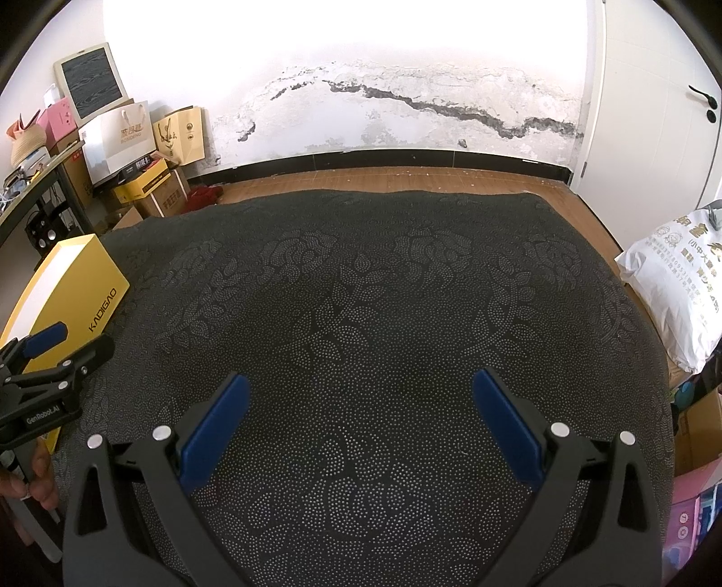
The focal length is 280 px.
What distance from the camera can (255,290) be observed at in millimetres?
289

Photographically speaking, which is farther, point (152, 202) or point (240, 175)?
point (240, 175)

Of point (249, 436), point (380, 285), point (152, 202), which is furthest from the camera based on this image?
point (152, 202)

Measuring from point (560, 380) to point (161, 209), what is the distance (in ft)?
5.457

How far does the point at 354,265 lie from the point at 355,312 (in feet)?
0.206

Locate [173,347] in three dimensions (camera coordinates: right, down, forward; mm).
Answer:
(-207, 56, 245)

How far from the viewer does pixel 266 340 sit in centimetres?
24.6

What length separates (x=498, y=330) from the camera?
234 millimetres

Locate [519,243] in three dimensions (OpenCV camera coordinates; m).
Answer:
(0.201, -0.068, 0.310)

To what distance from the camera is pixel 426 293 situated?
26.9 centimetres

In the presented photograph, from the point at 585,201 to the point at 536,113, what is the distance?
0.584m

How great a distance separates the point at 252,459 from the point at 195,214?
1.444 feet

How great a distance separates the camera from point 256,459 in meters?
0.174

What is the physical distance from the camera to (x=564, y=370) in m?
0.196

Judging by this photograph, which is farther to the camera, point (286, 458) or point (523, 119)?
point (523, 119)

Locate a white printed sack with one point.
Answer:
[673, 289]

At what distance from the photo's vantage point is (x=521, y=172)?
1352 millimetres

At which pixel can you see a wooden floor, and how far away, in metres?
(406, 181), 1.314 metres

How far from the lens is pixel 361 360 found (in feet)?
0.745
